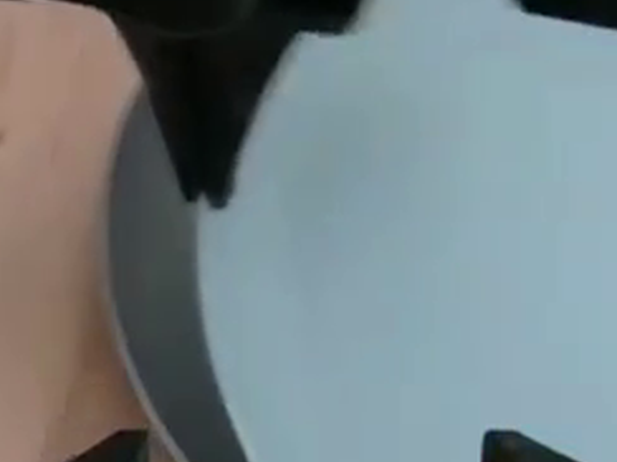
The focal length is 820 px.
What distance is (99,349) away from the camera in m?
0.254

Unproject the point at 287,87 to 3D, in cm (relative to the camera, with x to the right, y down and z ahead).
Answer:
(-0.7, -4.3, 25.1)

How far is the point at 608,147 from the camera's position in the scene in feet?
1.023

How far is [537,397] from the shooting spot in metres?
0.272

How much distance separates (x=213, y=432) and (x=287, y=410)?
0.036 m

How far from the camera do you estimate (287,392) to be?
22.0cm

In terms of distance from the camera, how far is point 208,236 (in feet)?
0.733

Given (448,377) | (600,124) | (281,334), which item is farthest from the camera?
(600,124)

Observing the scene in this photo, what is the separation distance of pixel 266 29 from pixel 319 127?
77 millimetres

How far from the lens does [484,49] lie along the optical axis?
11.62 inches

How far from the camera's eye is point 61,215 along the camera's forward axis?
0.272 meters

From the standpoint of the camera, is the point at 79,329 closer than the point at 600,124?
Yes

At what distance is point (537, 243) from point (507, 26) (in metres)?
0.076

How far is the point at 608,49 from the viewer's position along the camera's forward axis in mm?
315

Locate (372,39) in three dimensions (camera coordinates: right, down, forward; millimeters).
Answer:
(20, -61, 273)

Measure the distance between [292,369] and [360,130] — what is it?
0.276 feet

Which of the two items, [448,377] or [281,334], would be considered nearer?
[281,334]

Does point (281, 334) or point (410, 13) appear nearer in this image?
point (281, 334)

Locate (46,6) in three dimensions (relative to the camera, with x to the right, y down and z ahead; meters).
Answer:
(-0.099, -0.085, 0.312)

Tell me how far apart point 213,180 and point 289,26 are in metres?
0.053

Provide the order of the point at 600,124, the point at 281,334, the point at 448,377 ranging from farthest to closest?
the point at 600,124, the point at 448,377, the point at 281,334

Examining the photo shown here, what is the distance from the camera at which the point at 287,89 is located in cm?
25.1

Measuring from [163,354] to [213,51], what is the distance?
101 millimetres
